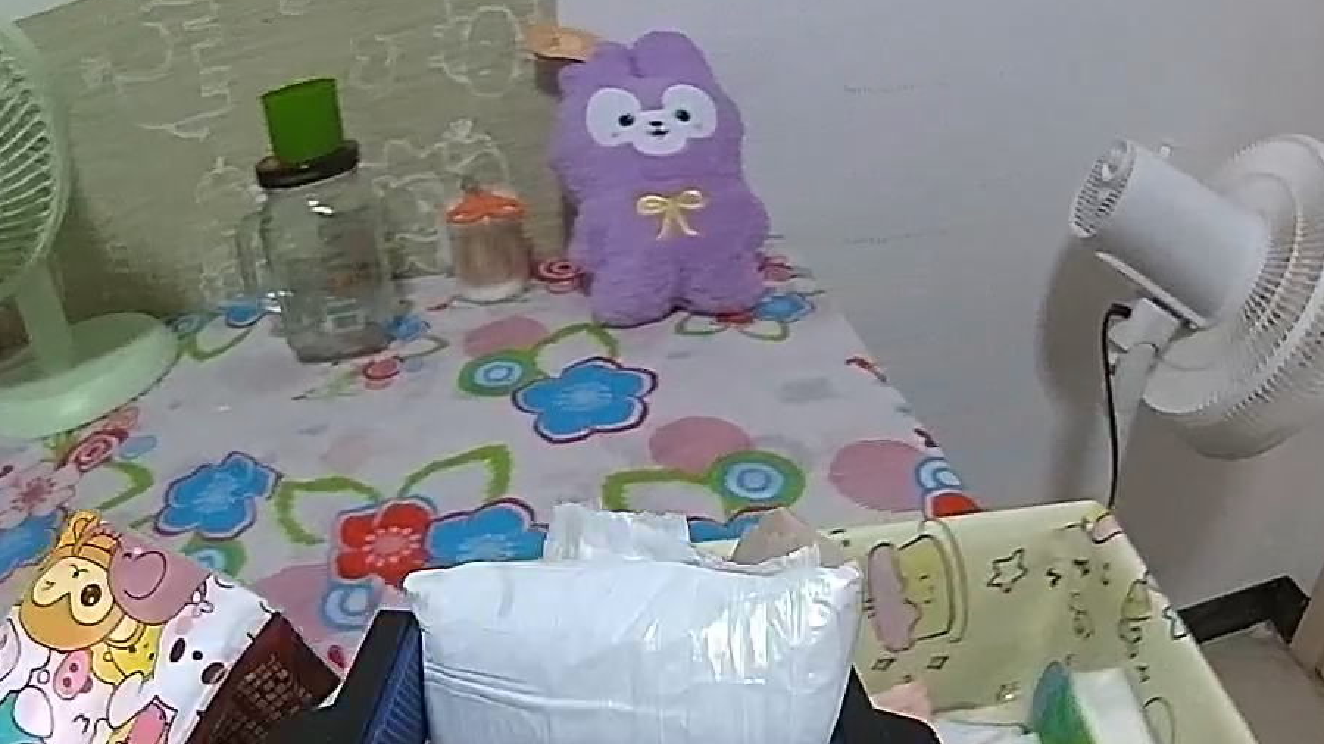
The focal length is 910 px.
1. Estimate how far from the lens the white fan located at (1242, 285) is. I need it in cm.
Its depth is about 58.6 centimeters.
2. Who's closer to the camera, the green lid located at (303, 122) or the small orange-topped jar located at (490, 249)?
Should be the green lid.
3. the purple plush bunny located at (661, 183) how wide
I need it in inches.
The purple plush bunny located at (661, 183): about 5.0 inches.
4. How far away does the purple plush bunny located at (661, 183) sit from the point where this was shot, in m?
0.591 meters, roughly.
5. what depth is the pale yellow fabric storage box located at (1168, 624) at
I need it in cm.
Around 20.5 centimeters.
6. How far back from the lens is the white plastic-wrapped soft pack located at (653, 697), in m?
Around 0.094 meters.
